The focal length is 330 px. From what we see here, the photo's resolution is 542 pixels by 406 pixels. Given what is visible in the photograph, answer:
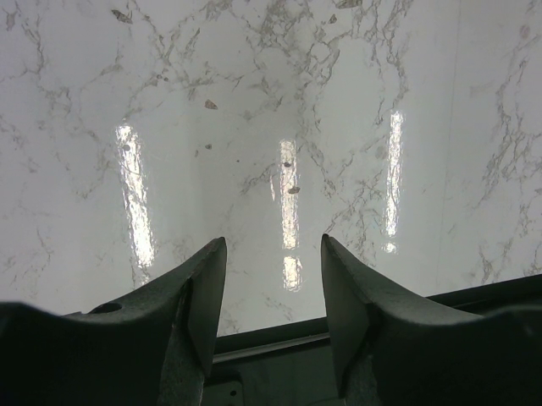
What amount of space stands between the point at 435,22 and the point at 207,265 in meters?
0.320

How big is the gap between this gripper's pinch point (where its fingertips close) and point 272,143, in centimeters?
15.8

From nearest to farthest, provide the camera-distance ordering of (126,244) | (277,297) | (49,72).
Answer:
(49,72)
(126,244)
(277,297)

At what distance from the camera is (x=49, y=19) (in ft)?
0.753

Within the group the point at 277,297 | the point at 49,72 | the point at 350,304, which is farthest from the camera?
the point at 277,297

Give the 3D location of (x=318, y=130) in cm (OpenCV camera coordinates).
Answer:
(3.9, -6.6, 29.9)

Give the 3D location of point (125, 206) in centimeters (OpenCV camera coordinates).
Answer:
(-12.3, 0.2, 27.1)

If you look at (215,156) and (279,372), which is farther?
(279,372)

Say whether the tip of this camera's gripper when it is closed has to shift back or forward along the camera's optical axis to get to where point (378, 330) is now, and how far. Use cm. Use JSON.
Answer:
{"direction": "back", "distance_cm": 8.1}

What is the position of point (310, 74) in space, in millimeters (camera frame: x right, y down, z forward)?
(30, -112, 285)

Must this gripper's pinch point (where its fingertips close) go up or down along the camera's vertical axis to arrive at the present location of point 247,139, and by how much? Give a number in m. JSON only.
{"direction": "up", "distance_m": 0.074}

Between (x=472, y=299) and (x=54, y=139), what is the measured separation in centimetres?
46.3

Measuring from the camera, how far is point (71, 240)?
0.266 meters

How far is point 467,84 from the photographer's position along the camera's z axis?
0.327 meters

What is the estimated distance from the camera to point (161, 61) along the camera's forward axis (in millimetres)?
254

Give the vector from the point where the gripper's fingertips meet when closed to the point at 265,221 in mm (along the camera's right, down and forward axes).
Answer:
(-8, -3, 156)

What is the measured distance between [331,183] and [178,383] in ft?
0.836

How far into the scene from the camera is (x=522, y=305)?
41.6 cm

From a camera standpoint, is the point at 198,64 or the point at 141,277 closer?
the point at 198,64

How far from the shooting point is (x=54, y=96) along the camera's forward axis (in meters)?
0.241

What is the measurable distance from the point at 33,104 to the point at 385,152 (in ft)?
0.969

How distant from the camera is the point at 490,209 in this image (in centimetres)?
37.3

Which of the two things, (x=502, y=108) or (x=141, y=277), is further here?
(x=502, y=108)

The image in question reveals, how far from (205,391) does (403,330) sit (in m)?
0.079

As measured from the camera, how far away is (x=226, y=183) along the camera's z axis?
28.8 cm

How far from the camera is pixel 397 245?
0.350m

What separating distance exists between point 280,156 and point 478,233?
253 mm
